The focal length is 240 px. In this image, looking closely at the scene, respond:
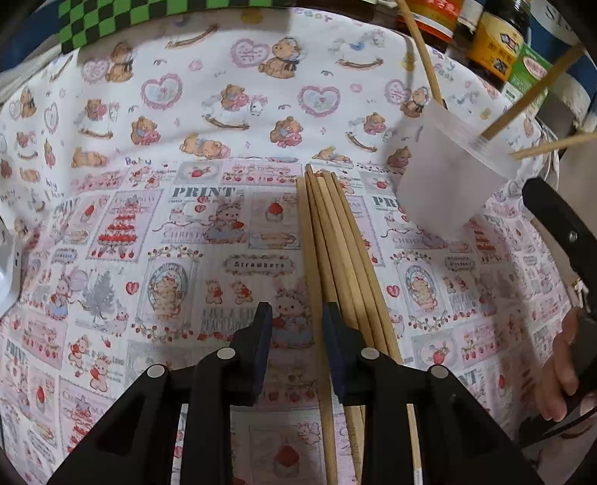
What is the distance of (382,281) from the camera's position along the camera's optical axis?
15.4 centimetres

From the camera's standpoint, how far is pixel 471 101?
16.8 centimetres

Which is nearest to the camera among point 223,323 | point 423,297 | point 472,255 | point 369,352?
point 369,352

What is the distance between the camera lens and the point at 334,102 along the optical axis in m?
0.177

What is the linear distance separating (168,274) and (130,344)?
0.170 ft

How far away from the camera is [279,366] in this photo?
0.112 metres

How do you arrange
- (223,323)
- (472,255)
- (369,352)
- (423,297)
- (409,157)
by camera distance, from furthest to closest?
(409,157) > (472,255) > (423,297) > (223,323) > (369,352)

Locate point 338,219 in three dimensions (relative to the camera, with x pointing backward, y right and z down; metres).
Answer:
(-0.174, 0.030, -0.017)

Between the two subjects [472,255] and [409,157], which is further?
[409,157]

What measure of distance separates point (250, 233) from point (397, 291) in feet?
0.361

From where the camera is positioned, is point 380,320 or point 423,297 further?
point 423,297

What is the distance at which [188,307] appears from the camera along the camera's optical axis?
123mm

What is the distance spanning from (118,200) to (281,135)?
0.527 ft

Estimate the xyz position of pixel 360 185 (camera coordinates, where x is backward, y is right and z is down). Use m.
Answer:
(-0.213, 0.059, -0.055)

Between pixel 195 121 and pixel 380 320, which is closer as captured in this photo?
pixel 380 320

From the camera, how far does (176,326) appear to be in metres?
0.115

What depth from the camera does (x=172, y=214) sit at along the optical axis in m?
0.161

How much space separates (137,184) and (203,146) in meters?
0.072

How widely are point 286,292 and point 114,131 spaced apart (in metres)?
0.208

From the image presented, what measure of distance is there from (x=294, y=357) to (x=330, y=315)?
0.036 metres

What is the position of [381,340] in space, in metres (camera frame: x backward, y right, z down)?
(-0.121, 0.048, 0.056)

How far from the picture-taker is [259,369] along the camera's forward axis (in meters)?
0.074

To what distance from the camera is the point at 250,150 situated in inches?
8.24
